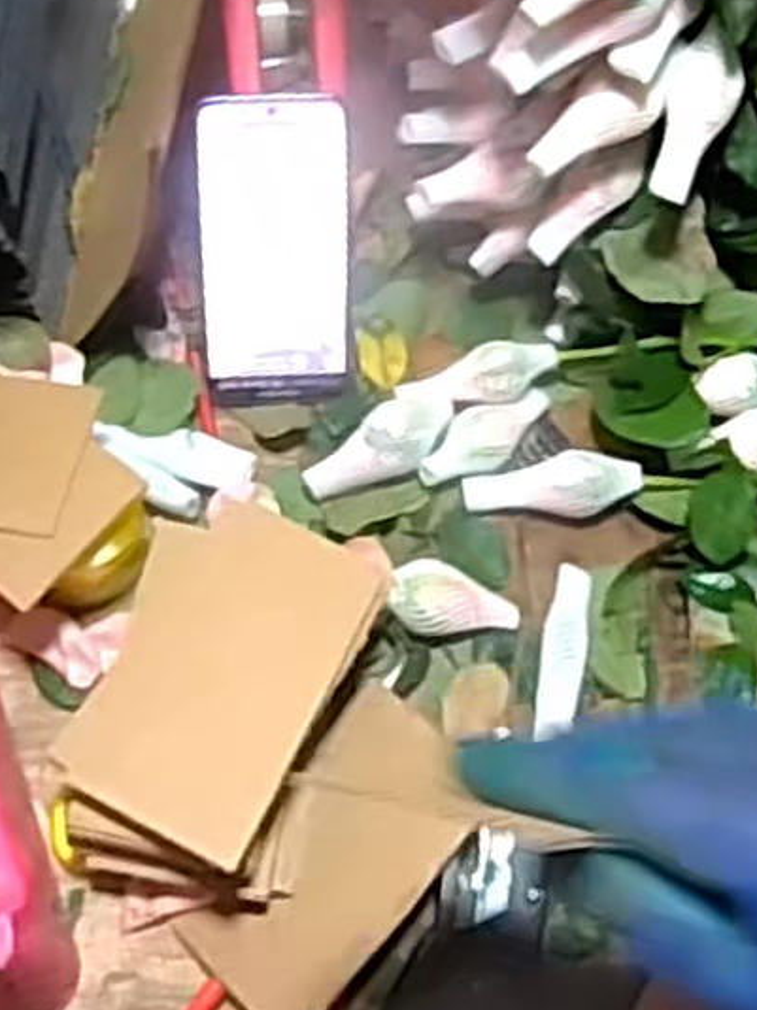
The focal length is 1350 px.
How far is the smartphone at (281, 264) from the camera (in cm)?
67.1
